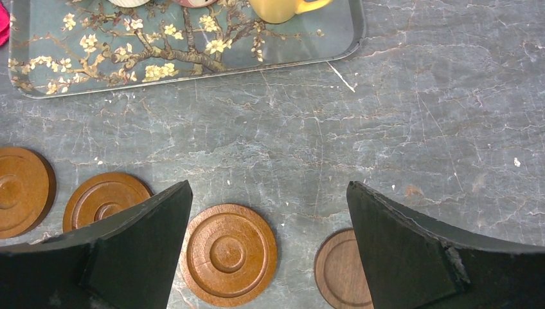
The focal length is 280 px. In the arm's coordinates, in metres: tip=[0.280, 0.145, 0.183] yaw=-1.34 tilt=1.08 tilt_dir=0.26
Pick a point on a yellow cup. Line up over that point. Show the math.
Yellow cup: pixel (273, 13)
Where the gripper would land: (277, 198)
Gap right in the image ≈ -0.003 m
Gap up in the image ≈ 0.214 m
Image right, in the arm's axes = (cos(yaw), sin(yaw)) = (cos(-1.34), sin(-1.34)) = (0.229, -0.973)
Image up, in the arm's axes = (-sin(yaw), cos(yaw)) = (0.973, 0.229)
Move = gap right × image right + gap up × image up = -0.003 × (0.229, -0.973) + 0.214 × (0.973, 0.229) = (0.208, 0.052) m
Target = tip + move = (0.280, 0.145) + (0.208, 0.052) = (0.488, 0.197) m
Length of the move = √(0.208² + 0.052²) = 0.214 m
Lined up to begin with (within 0.02 m)? 0.214 ≥ 0.02, so no
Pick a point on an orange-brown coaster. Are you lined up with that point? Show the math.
Orange-brown coaster: pixel (112, 191)
Where the gripper would land: (277, 198)
Gap right in the image ≈ -0.192 m
Gap up in the image ≈ 0.007 m
Image right, in the arm's axes = (cos(yaw), sin(yaw)) = (cos(-1.34), sin(-1.34)) = (0.229, -0.973)
Image up, in the arm's axes = (-sin(yaw), cos(yaw)) = (0.973, 0.229)
Move = gap right × image right + gap up × image up = -0.192 × (0.229, -0.973) + 0.007 × (0.973, 0.229) = (-0.037, 0.188) m
Target = tip + move = (0.280, 0.145) + (-0.037, 0.188) = (0.243, 0.333) m
Length of the move = √((-0.037)² + 0.188²) = 0.192 m
Lined up (within 0.02 m)? 0.192 ≥ 0.02, so no
